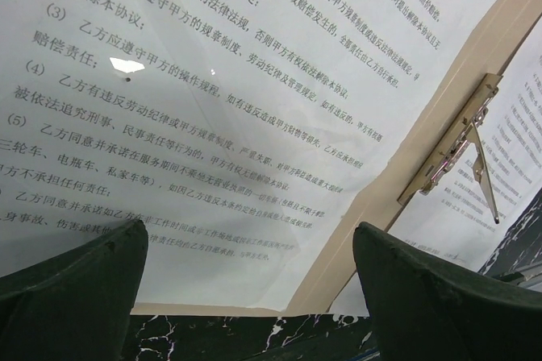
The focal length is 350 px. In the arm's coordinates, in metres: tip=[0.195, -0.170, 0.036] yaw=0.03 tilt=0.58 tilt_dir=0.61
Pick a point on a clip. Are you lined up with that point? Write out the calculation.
Clip: at (460, 135)
Spot straight below the gripper: (227, 203)
Gap right in the picture ≈ 0.172 m
Gap up in the picture ≈ -0.002 m
Picture right, in the arm's axes = (cos(yaw), sin(yaw)) = (cos(0.03), sin(0.03)) = (1.000, 0.030)
Picture up, in the arm's axes = (-sin(yaw), cos(yaw)) = (-0.030, 1.000)
Move = gap right × picture right + gap up × picture up = 0.172 × (1.000, 0.030) + (-0.002) × (-0.030, 1.000) = (0.172, 0.003) m
New position = tip + move = (0.195, -0.170) + (0.172, 0.003) = (0.367, -0.167) m
Length of the move = √(0.172² + 0.003²) = 0.172 m
Lined up (within 0.02 m)? 0.172 ≥ 0.02, so no
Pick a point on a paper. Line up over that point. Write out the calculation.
Paper: at (199, 111)
Spot straight below the gripper: (227, 203)
Gap right in the picture ≈ -0.011 m
Gap up in the picture ≈ 0.047 m
Picture right, in the arm's axes = (cos(yaw), sin(yaw)) = (cos(0.03), sin(0.03)) = (1.000, 0.030)
Picture up, in the arm's axes = (-sin(yaw), cos(yaw)) = (-0.030, 1.000)
Move = gap right × picture right + gap up × picture up = -0.011 × (1.000, 0.030) + 0.047 × (-0.030, 1.000) = (-0.012, 0.047) m
New position = tip + move = (0.195, -0.170) + (-0.012, 0.047) = (0.183, -0.123) m
Length of the move = √((-0.012)² + 0.047²) = 0.049 m
Already lined up (within 0.02 m)? 0.049 ≥ 0.02, so no
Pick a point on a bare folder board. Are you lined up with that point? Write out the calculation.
Bare folder board: at (494, 40)
Spot straight below the gripper: (227, 203)
Gap right in the picture ≈ 0.172 m
Gap up in the picture ≈ 0.059 m
Picture right, in the arm's axes = (cos(yaw), sin(yaw)) = (cos(0.03), sin(0.03)) = (1.000, 0.030)
Picture up, in the arm's axes = (-sin(yaw), cos(yaw)) = (-0.030, 1.000)
Move = gap right × picture right + gap up × picture up = 0.172 × (1.000, 0.030) + 0.059 × (-0.030, 1.000) = (0.170, 0.064) m
New position = tip + move = (0.195, -0.170) + (0.170, 0.064) = (0.365, -0.106) m
Length of the move = √(0.170² + 0.064²) = 0.182 m
Lined up (within 0.02 m)? 0.182 ≥ 0.02, so no
